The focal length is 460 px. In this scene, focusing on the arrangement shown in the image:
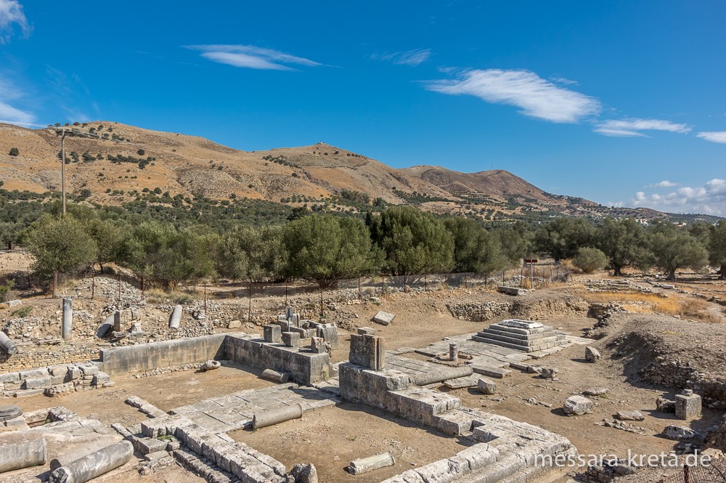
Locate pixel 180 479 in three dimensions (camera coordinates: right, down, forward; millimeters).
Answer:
(-3385, 4414, 8531)

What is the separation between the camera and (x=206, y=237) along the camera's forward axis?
31.0 meters

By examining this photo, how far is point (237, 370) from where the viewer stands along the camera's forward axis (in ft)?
53.4

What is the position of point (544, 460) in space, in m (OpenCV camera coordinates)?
(3.41, 4.12, 8.64)

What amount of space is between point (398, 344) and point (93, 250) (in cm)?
1730

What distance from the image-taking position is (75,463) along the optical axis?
26.1 ft

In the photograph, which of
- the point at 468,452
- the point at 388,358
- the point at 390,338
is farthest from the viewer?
the point at 390,338

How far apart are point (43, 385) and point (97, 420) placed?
422 centimetres

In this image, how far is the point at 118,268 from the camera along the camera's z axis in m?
30.1

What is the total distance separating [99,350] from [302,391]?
7.52 metres

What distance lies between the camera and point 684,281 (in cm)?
4028

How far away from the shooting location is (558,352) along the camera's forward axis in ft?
61.1

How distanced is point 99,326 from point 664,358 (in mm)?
20618

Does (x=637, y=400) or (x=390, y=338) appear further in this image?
(x=390, y=338)

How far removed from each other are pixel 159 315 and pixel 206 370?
203 inches

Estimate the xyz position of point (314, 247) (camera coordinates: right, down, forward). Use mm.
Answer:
(-2873, 346, 27391)

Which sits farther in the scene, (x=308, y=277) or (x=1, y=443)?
(x=308, y=277)

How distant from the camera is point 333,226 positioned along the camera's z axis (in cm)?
2862

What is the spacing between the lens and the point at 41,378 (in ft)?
45.1

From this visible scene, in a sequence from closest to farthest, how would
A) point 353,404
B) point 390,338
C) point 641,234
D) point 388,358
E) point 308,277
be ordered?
1. point 353,404
2. point 388,358
3. point 390,338
4. point 308,277
5. point 641,234

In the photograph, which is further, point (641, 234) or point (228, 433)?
point (641, 234)

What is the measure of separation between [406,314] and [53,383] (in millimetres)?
16114

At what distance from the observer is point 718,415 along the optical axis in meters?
11.5
